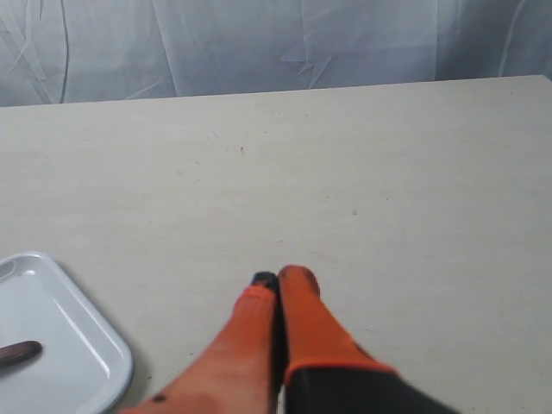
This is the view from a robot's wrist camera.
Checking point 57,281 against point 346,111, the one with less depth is point 57,281.
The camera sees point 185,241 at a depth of 0.389m.
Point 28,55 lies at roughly 0.743m from the camera.
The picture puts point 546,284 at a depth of 0.331m.
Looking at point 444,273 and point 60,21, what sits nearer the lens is point 444,273.
